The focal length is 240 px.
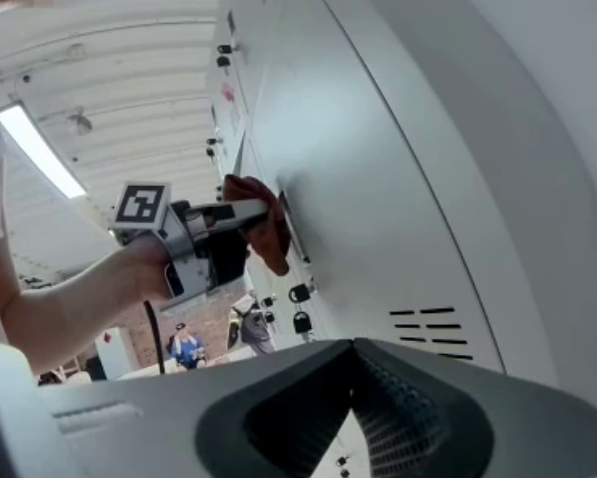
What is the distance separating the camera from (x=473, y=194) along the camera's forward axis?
91 mm

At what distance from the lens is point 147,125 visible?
201.3cm

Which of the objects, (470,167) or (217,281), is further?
(217,281)

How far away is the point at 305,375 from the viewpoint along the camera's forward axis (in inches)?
3.02

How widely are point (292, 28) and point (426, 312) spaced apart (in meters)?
0.280

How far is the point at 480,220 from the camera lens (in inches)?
3.62

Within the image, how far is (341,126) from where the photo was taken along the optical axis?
172mm

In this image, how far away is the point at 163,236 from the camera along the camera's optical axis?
26.7cm

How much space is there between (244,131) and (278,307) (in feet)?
1.278

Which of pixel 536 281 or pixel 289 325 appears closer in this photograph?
pixel 536 281

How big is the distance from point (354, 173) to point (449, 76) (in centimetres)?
9.3

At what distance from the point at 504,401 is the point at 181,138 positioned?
111.97 inches

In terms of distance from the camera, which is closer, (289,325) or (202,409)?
(202,409)

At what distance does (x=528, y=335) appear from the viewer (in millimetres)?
79

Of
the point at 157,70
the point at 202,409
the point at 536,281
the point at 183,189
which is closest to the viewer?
the point at 202,409

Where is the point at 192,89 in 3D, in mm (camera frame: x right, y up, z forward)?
(-944, 1229, 1845)

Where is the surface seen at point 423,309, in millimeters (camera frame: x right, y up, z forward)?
(80, -48, 143)

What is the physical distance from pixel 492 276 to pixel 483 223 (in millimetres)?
27

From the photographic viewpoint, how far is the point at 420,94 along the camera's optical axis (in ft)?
0.331

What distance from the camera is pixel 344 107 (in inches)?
6.32

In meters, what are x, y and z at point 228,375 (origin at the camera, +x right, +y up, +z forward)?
(-0.024, -0.044, 0.076)

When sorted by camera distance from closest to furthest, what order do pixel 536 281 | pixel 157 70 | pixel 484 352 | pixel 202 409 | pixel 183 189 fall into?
1. pixel 202 409
2. pixel 536 281
3. pixel 484 352
4. pixel 157 70
5. pixel 183 189
